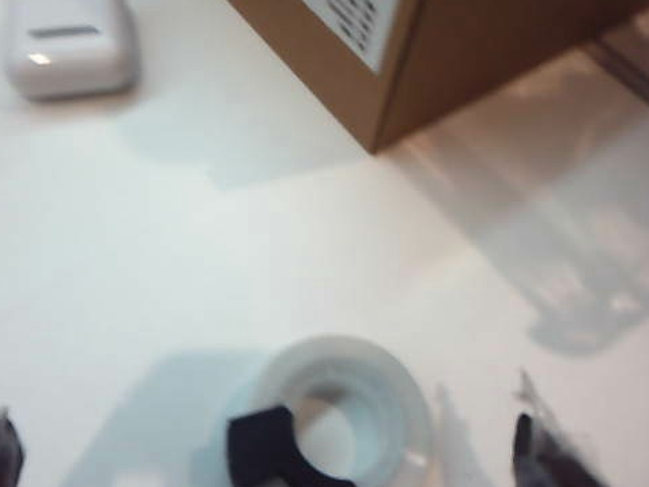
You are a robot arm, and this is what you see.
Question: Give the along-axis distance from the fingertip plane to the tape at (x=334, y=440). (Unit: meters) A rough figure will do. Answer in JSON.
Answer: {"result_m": 0.05}

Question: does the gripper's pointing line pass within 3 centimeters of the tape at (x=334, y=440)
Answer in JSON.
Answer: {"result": false}

